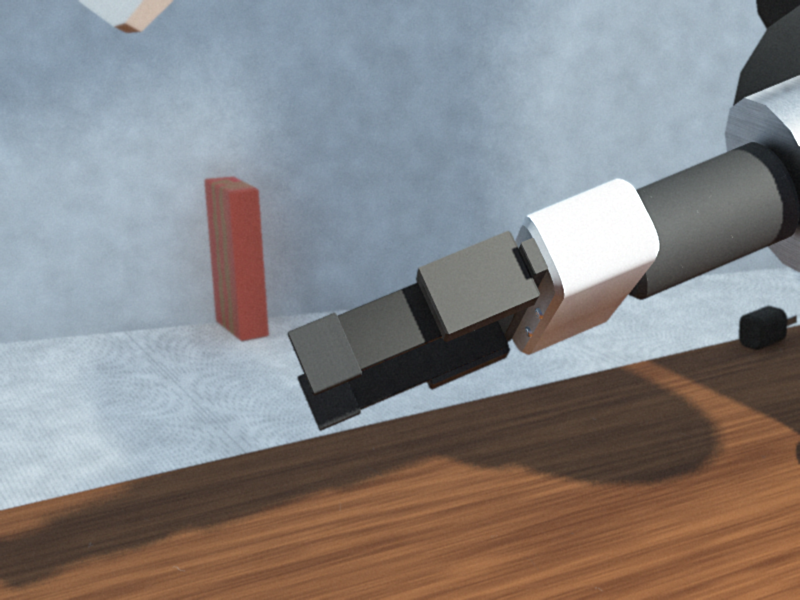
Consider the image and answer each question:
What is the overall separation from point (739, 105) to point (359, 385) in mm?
210

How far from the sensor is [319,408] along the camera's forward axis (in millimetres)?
601

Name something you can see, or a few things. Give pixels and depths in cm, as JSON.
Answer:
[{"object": "plug", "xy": [764, 327], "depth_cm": 100.2}]

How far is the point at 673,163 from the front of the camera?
3187mm

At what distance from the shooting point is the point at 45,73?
112.03 inches

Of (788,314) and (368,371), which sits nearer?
(368,371)

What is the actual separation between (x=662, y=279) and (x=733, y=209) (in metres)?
0.042

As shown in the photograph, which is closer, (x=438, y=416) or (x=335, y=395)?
(x=335, y=395)

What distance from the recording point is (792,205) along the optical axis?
569 millimetres

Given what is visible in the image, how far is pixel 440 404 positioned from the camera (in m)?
2.560

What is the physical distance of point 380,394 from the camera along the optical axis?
0.605 m

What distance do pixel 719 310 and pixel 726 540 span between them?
2.365 metres

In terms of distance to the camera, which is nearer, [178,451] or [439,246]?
[178,451]

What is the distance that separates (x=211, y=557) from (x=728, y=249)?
33.7 centimetres

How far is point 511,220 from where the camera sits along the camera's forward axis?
314.9 cm

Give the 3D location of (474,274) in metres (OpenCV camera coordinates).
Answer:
(0.029, -0.010, 0.515)

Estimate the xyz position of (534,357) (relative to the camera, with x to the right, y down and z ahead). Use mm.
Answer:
(280, 120, 2785)

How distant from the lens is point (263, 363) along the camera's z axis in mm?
2811
